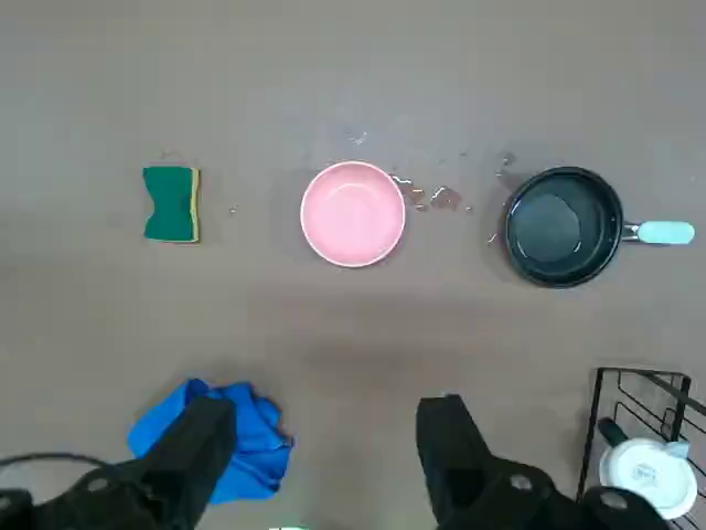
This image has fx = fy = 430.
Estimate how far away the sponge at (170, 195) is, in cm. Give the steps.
Actual span ≈ 10.3 cm
Opposite edges: (170, 166), (170, 241)
Span in the image = 241 − 166 = 75 px
Distance from the camera = focal length × actual span / span in the image = 430 × 10.3 / 75 = 59.1 cm
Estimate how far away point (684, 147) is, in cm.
57.8
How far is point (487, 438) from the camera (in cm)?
64.9
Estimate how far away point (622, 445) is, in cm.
49.3
